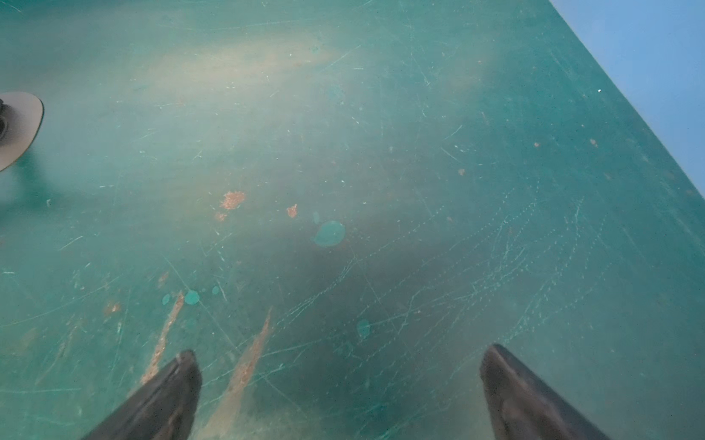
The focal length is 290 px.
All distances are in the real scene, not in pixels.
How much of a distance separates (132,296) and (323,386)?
117mm

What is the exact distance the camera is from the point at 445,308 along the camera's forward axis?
0.16m

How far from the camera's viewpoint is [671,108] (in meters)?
0.20

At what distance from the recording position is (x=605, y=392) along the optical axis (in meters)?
0.15

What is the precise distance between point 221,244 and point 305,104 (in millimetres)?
115

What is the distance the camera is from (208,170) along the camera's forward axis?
189 mm

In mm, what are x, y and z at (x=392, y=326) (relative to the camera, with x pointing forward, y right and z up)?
(158, 21, -52)

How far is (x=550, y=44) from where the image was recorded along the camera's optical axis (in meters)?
0.24

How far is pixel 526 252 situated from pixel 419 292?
68mm

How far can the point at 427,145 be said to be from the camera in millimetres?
202

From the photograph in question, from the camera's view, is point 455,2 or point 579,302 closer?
point 579,302

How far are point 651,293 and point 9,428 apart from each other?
334mm

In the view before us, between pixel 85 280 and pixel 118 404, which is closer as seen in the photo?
pixel 118 404

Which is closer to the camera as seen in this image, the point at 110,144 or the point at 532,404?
the point at 532,404

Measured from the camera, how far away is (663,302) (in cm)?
16.7

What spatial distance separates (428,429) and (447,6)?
0.31 metres

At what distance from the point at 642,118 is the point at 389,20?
206mm

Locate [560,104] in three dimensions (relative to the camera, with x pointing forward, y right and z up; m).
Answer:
(0.219, 0.155, 0.082)

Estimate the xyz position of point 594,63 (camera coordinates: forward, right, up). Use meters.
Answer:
(0.238, 0.196, 0.120)

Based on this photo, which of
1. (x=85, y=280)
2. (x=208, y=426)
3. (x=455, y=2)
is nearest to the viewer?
(x=208, y=426)

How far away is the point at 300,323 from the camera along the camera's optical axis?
0.16 meters

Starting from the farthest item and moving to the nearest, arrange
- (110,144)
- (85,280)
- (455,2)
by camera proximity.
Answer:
(455,2) → (110,144) → (85,280)

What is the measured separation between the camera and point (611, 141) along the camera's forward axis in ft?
0.68
